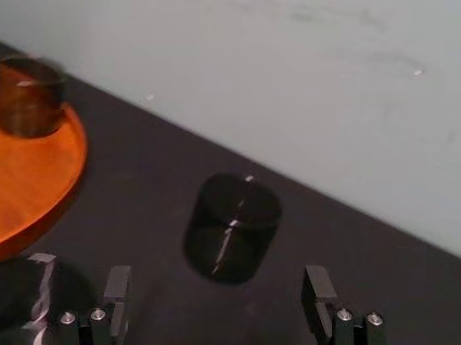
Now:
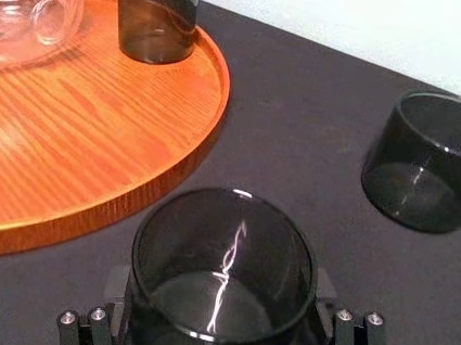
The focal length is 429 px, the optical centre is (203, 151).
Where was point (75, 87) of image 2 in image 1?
out of view
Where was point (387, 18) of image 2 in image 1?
[227, 107]
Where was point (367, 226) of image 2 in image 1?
[180, 279]
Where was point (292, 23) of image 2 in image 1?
[155, 104]
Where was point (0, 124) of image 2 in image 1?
out of view
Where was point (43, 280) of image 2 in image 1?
out of view
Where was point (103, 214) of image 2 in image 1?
out of view
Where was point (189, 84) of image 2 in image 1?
[52, 157]
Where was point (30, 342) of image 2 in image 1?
out of view
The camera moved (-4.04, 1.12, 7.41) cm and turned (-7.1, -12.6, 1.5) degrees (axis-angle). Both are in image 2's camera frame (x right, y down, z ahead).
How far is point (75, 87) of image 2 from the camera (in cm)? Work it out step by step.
Same point in image 1: out of view, so can't triangulate
Depth ~ 32.2 cm
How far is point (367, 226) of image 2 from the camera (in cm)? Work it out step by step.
Same point in image 1: (180, 279)
Lens distortion: small
Without the rotation = (180, 279) rotated by (7.1, 12.6, -1.5) degrees = (277, 223)
Shift in x = 277 - 367 = -90 px
Pixels from centre = 277 - 203 = 74 px
Depth = (focal length * move right - pixels from centre * move ahead) / shift = (429 * (-4.04) - 74 * 7.41) / (-90) = (-1733.16 - 548.34) / (-90) = -2281.5 / (-90) = 25.4 cm
